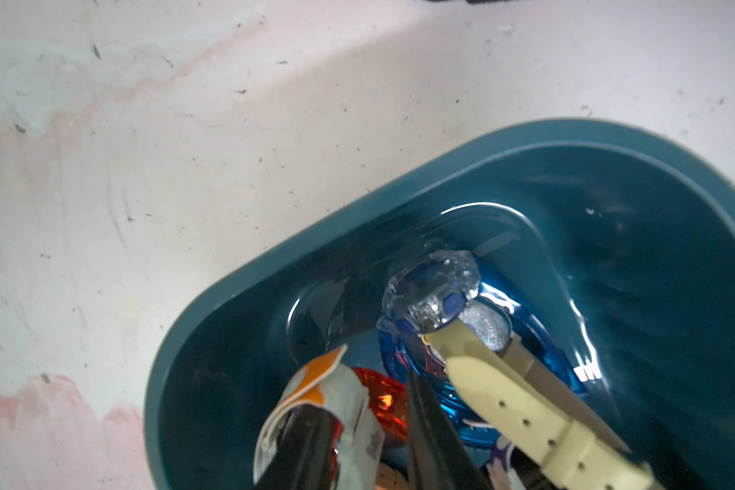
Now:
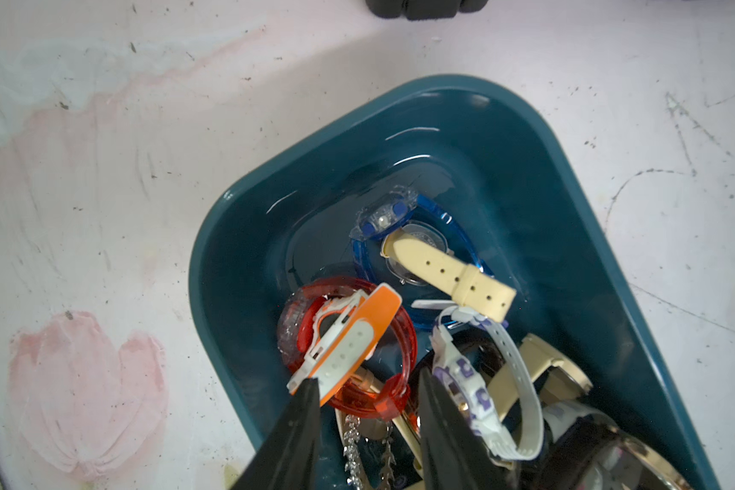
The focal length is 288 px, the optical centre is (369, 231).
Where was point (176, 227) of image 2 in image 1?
[159, 281]
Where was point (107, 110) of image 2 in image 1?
[71, 134]
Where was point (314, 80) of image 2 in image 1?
[331, 93]
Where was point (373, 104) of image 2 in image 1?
[429, 169]
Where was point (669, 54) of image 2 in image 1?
out of view
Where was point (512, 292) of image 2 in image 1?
[648, 477]
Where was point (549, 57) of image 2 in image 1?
[682, 52]
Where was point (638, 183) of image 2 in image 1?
out of view
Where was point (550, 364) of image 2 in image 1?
out of view
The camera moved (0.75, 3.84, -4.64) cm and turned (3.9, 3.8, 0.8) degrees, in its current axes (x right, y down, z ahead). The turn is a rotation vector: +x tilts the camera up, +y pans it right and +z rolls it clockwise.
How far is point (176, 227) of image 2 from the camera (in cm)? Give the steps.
Same point in image 1: (159, 281)
Lens distortion: small
Without the rotation = (159, 281) rotated by (-3.9, -3.8, -0.8) degrees = (126, 308)
Parallax in y = 308 − 227 = 81 px
Pixels from centre = 308 − 231 = 77 px
Depth = (focal length × move down − pixels from centre × move ahead) ÷ parallax = (288 × 3.84 − 77 × (-4.64)) ÷ 81 = (1105.92 − (-357.28)) ÷ 81 = 1463.2 ÷ 81 = 18.1 cm
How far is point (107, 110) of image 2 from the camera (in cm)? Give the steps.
Same point in image 1: (71, 134)
Lens distortion: small
Without the rotation = (71, 134) rotated by (-3.9, -3.8, -0.8) degrees = (34, 153)
Parallax in x = 34 − 107 = -73 px
Pixels from centre = 34 − 369 = -335 px
Depth = (focal length × move right − pixels from centre × move ahead) ÷ parallax = (288 × 0.75 − (-335) × (-4.64)) ÷ (-73) = (216 − 1554.4) ÷ (-73) = -1338.4 ÷ (-73) = 18.3 cm
